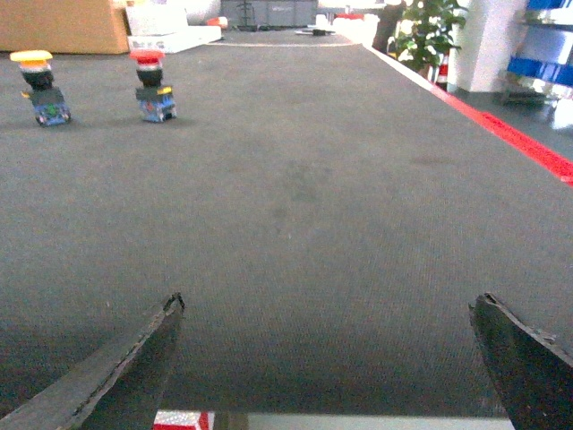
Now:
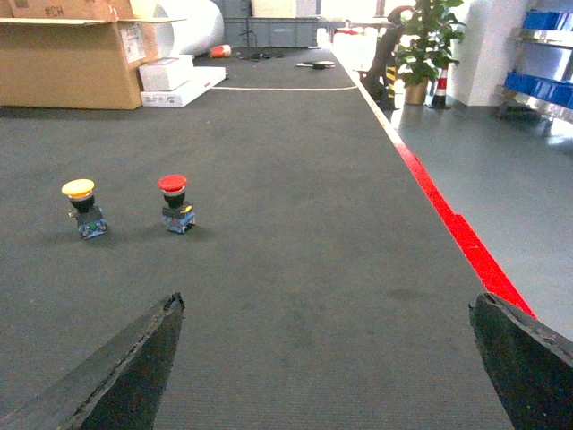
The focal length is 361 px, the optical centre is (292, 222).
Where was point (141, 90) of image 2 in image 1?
[129, 33]
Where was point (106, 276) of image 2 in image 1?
[61, 149]
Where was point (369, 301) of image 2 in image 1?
[387, 166]
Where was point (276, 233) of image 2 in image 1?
[271, 123]
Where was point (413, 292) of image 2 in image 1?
[441, 160]
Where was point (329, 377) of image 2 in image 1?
[340, 222]
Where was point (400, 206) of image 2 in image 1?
[415, 109]
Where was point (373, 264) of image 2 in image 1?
[389, 143]
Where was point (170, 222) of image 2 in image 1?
[146, 109]
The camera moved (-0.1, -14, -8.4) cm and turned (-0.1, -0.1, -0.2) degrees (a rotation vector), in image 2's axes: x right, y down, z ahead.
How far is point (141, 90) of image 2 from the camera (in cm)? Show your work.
Same point in image 1: (129, 33)
Lens distortion: small
Corrected for the turn = (129, 33) rotated by (0.1, 0.1, 0.2) degrees = (130, 32)
Parallax in y = 32 - 90 = -58 px
Pixels from centre = 32 - 222 = -190 px
Depth = (focal length * move down - pixels from centre * move ahead) / parallax = (361 * (-14) - (-190) * (-8.4)) / (-58) = (-5054 - 1596) / (-58) = -6650 / (-58) = 114.7 cm
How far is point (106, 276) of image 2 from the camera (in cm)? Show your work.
Same point in image 1: (61, 149)
Lens distortion: small
Corrected for the turn = (61, 149) rotated by (0.1, 0.1, 0.2) degrees = (62, 148)
Parallax in y = 148 - 276 = -128 px
Pixels from centre = 148 - 222 = -74 px
Depth = (focal length * move down - pixels from centre * move ahead) / parallax = (361 * (-14) - (-74) * (-8.4)) / (-128) = (-5054 - 621.6) / (-128) = -5675.6 / (-128) = 44.3 cm
